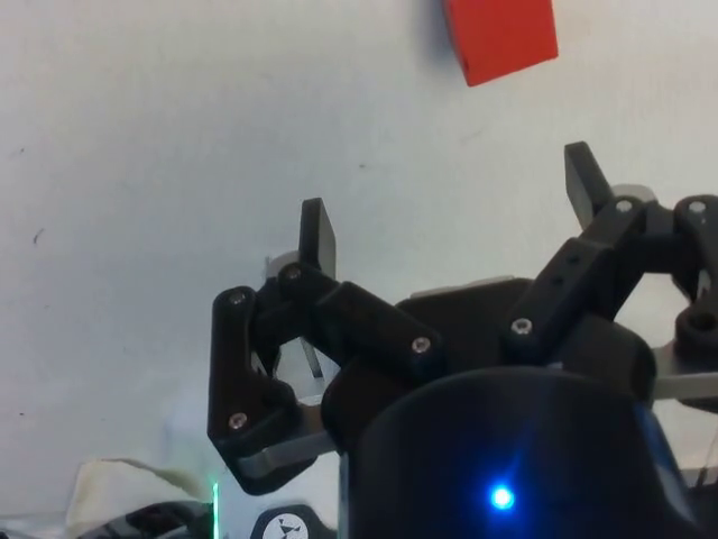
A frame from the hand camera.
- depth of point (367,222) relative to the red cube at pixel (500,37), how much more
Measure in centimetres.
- 14.3 cm more distance.
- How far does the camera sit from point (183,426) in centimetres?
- About 63.8 cm from the camera.
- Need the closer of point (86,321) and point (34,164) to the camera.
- Pretty sure it's point (34,164).
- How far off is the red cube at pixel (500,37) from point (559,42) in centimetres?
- Best guess: 7.9 cm.
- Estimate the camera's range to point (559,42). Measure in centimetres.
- I'd estimate 40.4 cm.
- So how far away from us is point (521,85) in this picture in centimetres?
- The camera is 42.2 cm from point (521,85).
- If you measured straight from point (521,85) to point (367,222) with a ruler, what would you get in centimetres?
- Roughly 13.8 cm in a straight line.
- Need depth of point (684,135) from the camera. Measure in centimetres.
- It's about 46.0 cm away.
